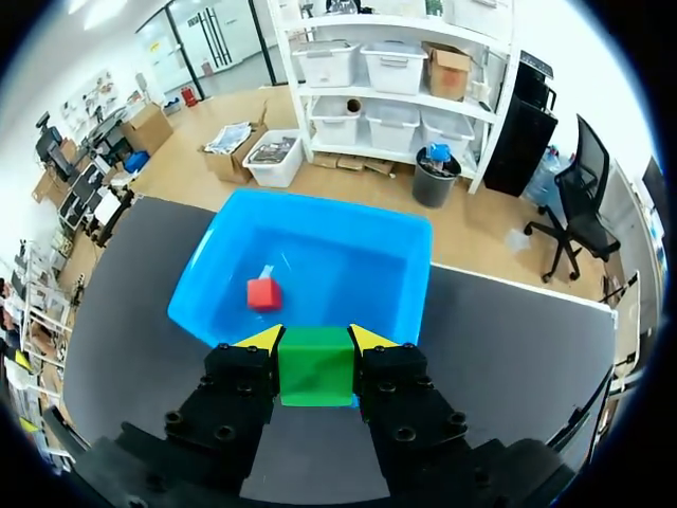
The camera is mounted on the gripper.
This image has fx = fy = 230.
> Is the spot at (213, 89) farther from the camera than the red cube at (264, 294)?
yes
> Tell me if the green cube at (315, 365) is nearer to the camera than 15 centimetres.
yes
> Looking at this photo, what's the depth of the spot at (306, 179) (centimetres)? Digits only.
140.5
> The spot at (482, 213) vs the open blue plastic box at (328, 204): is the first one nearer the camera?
no
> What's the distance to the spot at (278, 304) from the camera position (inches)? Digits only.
9.1
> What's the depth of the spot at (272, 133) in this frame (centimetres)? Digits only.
142.6
